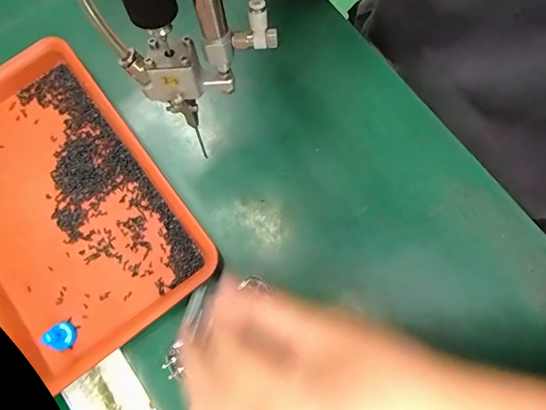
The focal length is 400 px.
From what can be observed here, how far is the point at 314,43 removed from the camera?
323 millimetres

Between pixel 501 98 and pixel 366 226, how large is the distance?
0.130 metres

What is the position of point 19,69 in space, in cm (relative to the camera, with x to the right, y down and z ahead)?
(-20.5, -11.0, 32.0)

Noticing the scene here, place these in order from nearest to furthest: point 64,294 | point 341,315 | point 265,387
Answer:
1. point 265,387
2. point 341,315
3. point 64,294

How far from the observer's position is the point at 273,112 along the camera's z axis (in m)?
0.331

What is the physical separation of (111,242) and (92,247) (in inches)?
0.58

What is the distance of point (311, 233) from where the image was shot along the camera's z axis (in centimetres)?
31.0

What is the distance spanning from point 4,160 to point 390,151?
0.311 m

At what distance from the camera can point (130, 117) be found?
313 mm

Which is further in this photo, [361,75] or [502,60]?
[361,75]

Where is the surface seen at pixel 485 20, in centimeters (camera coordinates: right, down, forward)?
(13.8, -12.0, 25.7)

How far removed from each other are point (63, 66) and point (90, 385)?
0.252 m

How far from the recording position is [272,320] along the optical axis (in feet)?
0.634

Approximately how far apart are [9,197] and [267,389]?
0.273 m

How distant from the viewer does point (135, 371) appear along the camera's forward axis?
281mm

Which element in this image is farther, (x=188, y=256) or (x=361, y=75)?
(x=361, y=75)

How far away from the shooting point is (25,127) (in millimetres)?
323

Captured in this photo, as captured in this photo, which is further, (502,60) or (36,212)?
(36,212)

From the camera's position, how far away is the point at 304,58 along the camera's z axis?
0.325m

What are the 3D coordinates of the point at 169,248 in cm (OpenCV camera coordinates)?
(-7.7, 3.2, 29.5)

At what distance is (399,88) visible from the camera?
0.316m

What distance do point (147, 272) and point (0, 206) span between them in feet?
0.435

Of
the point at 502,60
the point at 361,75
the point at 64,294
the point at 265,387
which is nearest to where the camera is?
the point at 265,387
